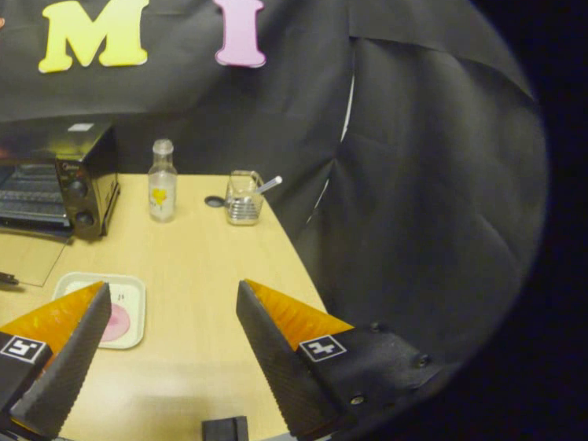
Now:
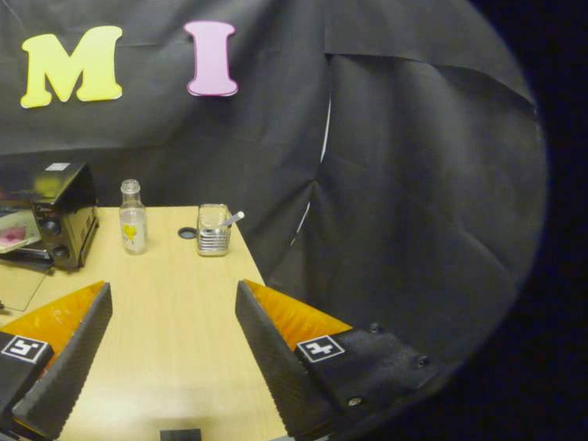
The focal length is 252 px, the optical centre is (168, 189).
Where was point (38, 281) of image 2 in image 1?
[56, 252]
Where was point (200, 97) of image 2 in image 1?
[227, 66]
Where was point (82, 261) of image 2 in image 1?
[106, 229]
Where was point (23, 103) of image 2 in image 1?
[42, 67]
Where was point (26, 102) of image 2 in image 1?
[44, 66]
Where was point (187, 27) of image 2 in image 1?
[216, 0]
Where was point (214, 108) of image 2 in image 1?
[241, 79]
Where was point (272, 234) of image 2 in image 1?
[292, 209]
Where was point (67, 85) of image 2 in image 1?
[90, 49]
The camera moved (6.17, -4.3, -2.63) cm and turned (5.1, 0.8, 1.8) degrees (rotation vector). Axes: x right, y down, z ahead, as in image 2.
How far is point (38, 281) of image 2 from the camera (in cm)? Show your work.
In image 1: (56, 252)
Lens distortion: too large to triangulate
Depth by eye: about 48.3 cm
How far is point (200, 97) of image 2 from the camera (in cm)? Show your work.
In image 1: (227, 66)
Lens distortion: too large to triangulate
Depth by eye: about 76.3 cm
